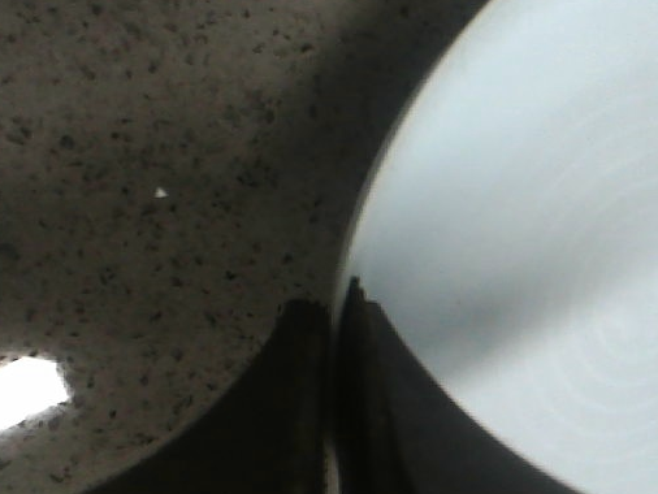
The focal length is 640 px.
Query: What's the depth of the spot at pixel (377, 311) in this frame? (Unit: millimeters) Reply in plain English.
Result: The spot at pixel (377, 311) appears at a camera distance of 116 millimeters.
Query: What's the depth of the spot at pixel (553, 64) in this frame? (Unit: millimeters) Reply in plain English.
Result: The spot at pixel (553, 64) appears at a camera distance of 135 millimeters.
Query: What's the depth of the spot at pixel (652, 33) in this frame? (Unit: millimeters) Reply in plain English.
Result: The spot at pixel (652, 33) appears at a camera distance of 141 millimeters.
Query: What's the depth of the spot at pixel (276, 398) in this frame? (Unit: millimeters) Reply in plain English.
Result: The spot at pixel (276, 398) appears at a camera distance of 85 millimeters.
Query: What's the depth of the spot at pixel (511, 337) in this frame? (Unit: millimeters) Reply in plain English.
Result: The spot at pixel (511, 337) appears at a camera distance of 151 millimeters.
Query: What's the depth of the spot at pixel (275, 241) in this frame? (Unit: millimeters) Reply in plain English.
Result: The spot at pixel (275, 241) appears at a camera distance of 148 millimeters.
